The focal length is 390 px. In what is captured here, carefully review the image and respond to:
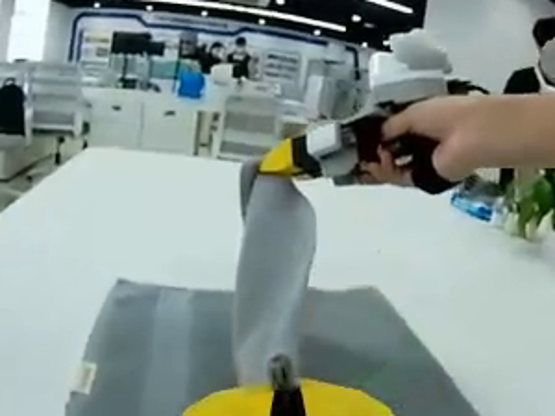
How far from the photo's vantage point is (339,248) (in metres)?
0.680

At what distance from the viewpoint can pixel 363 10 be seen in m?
5.346

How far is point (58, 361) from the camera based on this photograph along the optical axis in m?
0.303

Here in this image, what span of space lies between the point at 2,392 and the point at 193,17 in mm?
6096

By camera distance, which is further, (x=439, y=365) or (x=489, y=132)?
(x=439, y=365)

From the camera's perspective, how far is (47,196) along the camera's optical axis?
67.0 cm

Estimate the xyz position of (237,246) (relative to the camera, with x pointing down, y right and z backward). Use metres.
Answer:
(0.062, -0.064, -0.620)

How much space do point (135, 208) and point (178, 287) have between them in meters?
0.287

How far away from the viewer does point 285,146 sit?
358 millimetres

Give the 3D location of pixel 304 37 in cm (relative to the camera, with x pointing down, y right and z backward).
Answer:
(-250.8, 36.8, -540.6)

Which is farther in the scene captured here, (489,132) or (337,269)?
(337,269)

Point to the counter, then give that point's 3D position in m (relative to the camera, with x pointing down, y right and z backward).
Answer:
(2,291), at (0.098, -0.327, -0.374)

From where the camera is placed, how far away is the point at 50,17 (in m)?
5.316

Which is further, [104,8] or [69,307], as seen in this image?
[104,8]

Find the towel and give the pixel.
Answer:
[280,254]

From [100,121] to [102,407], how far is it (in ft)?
9.040

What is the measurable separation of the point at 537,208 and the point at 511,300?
0.362m

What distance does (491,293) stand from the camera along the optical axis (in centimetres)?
58.7

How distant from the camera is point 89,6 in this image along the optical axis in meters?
5.311
